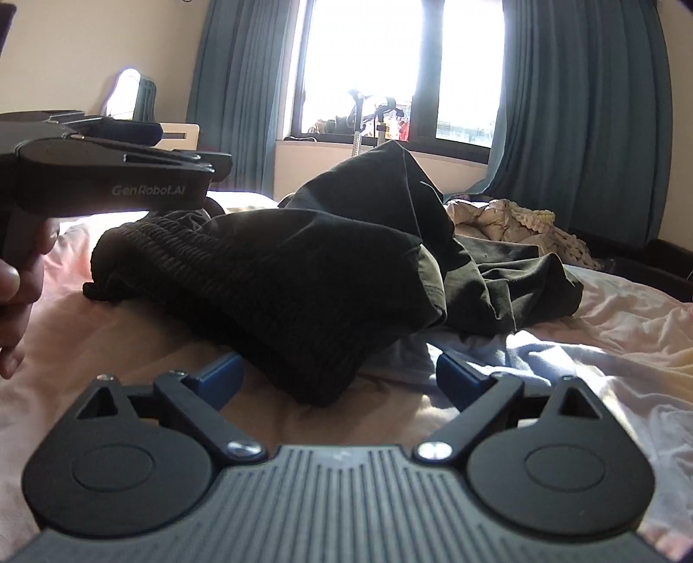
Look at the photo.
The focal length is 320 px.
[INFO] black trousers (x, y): 303,269
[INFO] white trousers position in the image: not in the image
